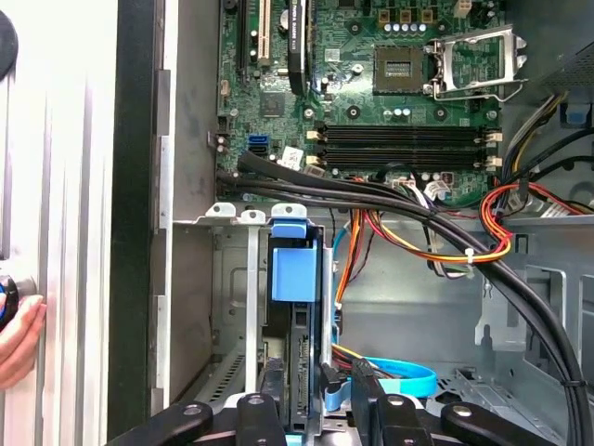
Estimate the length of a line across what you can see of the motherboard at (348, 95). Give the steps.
True span: about 24.3 cm
Edges: (219, 89), (498, 104)
Span in the image = sqrt((498 - 219)^2 + (104 - 89)^2) = 279 px
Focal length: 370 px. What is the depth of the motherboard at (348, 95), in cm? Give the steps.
Depth = focal length * true span / span in the image = 370 * 24.3 / 279 = 32.2 cm
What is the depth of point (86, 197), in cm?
35.3
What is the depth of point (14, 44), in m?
0.356
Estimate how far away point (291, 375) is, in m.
0.186
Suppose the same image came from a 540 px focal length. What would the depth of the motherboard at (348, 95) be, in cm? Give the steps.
Depth = focal length * true span / span in the image = 540 * 24.3 / 279 = 47.0 cm
